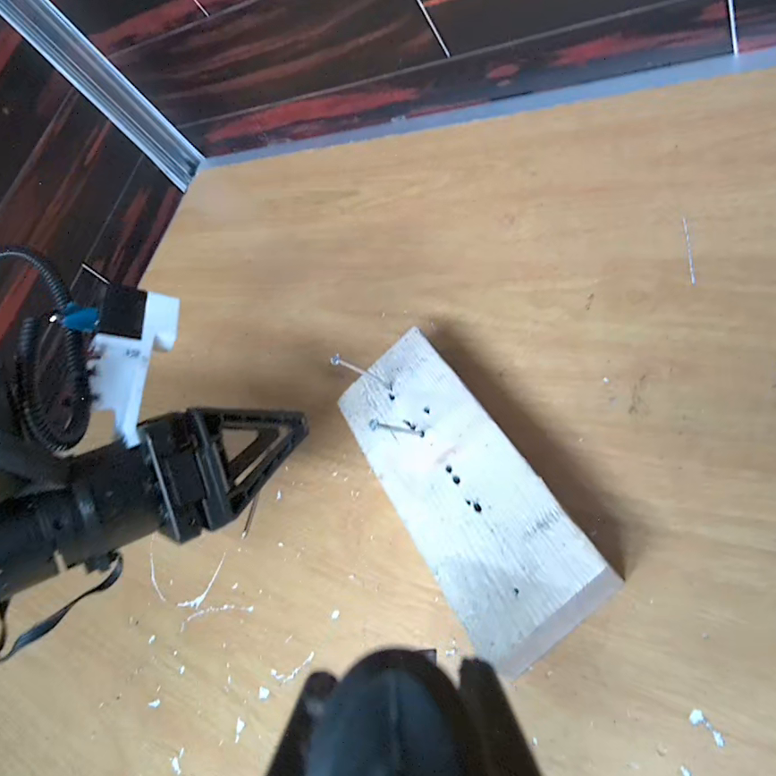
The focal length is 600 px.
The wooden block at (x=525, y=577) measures 7.7 centimetres across.
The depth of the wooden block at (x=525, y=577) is 31.3 centimetres.
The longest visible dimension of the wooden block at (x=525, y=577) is 20.2 centimetres.
